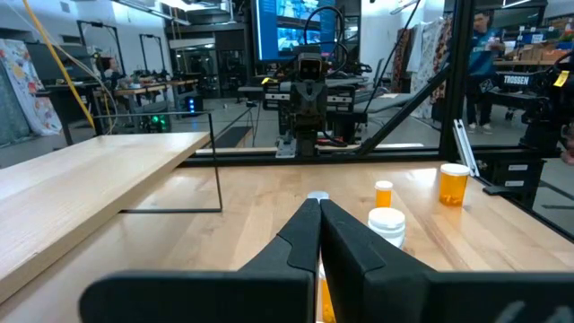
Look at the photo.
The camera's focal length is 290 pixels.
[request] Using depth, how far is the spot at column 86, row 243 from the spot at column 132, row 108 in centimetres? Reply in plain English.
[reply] It's about 455.4 cm.
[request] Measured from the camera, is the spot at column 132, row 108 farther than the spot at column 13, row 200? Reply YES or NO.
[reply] YES.
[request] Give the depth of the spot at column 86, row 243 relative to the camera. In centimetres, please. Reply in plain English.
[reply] Estimated at 44.2 cm.
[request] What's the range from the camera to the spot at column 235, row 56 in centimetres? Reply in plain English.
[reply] I'd estimate 453.7 cm.
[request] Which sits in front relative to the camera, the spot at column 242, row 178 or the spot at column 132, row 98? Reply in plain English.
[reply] The spot at column 242, row 178 is nearer.
